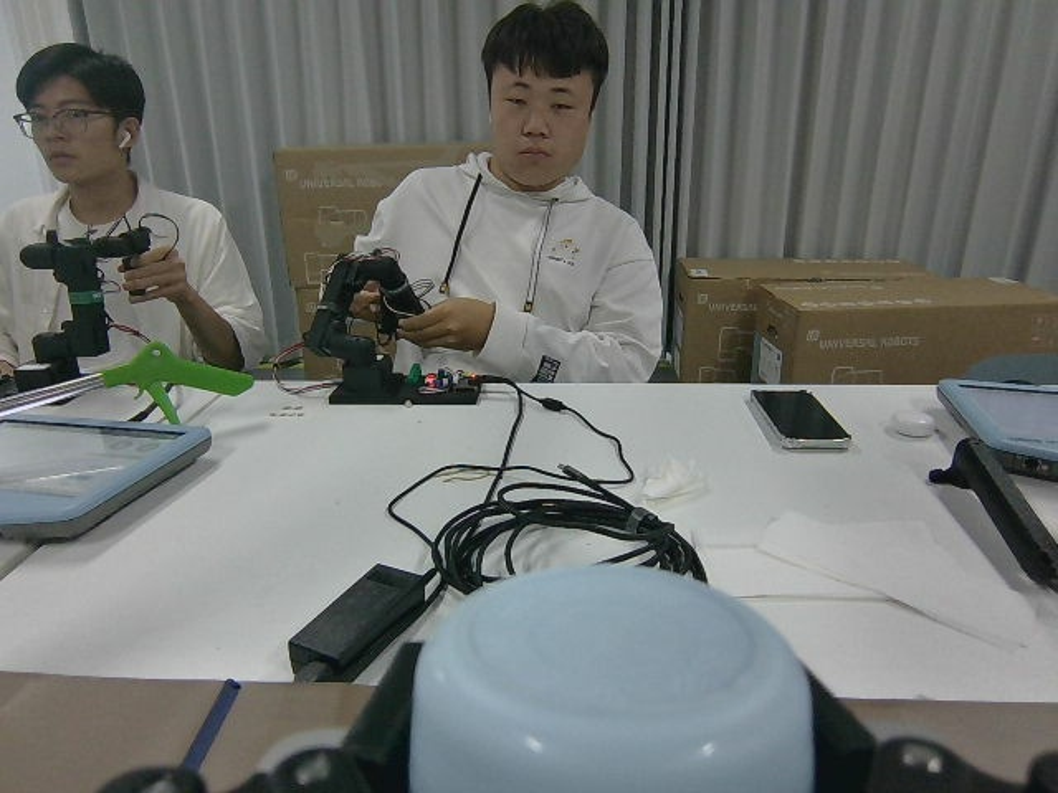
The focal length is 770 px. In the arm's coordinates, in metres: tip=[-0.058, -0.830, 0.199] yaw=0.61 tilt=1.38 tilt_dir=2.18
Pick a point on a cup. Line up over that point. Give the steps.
Cup: at (614, 686)
Where the gripper would land: below the image
Gap right in the image: about 0.000 m
Gap up in the image: about -0.044 m, ignoring height (the point only appears above the landing spot because of the viewpoint)
Image right, in the arm's axes = (cos(yaw), sin(yaw)) = (cos(0.61), sin(0.61)) = (0.820, 0.573)
Image up, in the arm's axes = (-sin(yaw), cos(yaw)) = (-0.573, 0.820)
Move = gap right * image right + gap up * image up = 0.000 * (0.820, 0.573) + (-0.044) * (-0.573, 0.820) = (0.025, -0.036) m
Target = tip + move = (-0.058, -0.830) + (0.025, -0.036) = (-0.033, -0.866) m
Length of the move = sqrt(0.025^2 + (-0.036)^2) = 0.044 m
Lined up before moving (within 0.02 m)? 0.044 >= 0.02, so no
